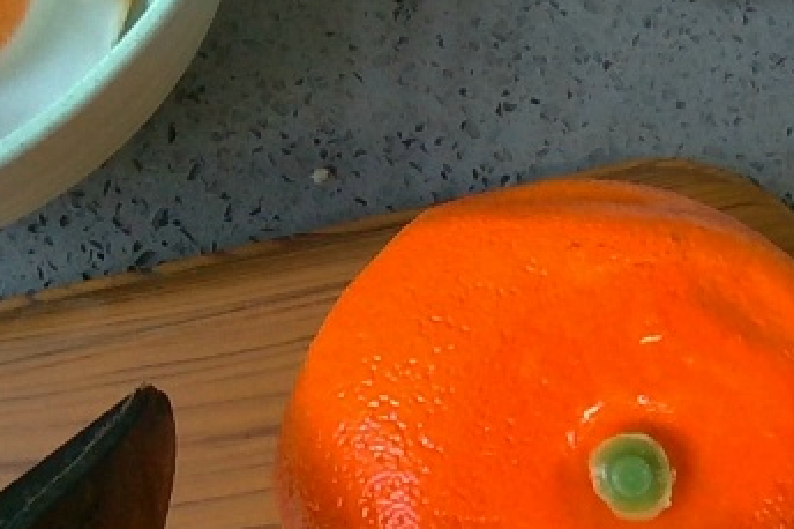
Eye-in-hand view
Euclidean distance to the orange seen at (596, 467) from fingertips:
0.7 inches
